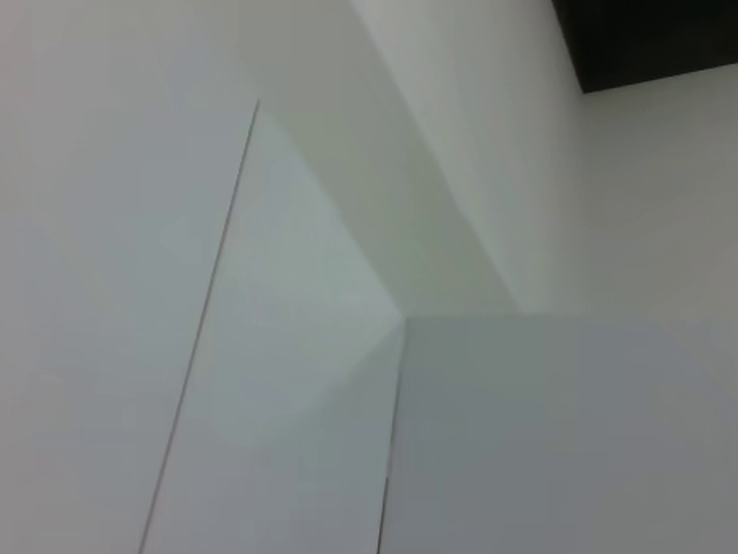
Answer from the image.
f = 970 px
> Which of the two, point (604,226) or point (210,92), is further from the camera?
point (604,226)
> I need the actual distance from point (434,208) to point (570,10), not the on-screen one. [cm]
132.6
> Point (599,501) or point (570,10), which one's closer?
point (599,501)
> Need the camera-distance difference: point (434,208) minus point (7,500). [cm]
82.9
> distance camera point (221,28)
[cm]
83.8
> I need the actual distance from point (7,500) to point (221,28), not the on-screen one. [cm]
45.6
